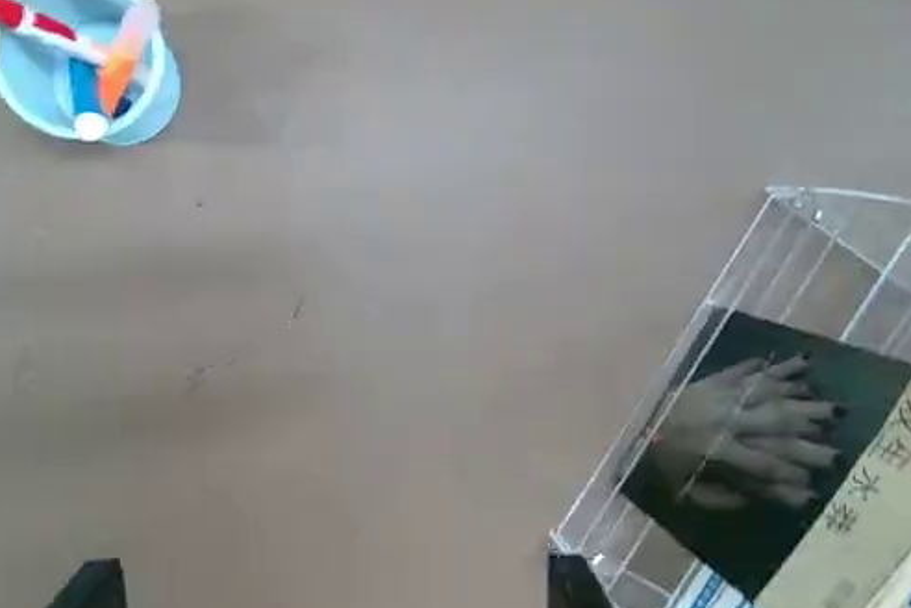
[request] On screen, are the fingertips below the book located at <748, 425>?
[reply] yes
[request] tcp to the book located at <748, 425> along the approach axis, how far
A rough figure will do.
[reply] 31 cm
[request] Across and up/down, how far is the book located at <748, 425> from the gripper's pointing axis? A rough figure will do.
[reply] 25 cm to the right, 6 cm down
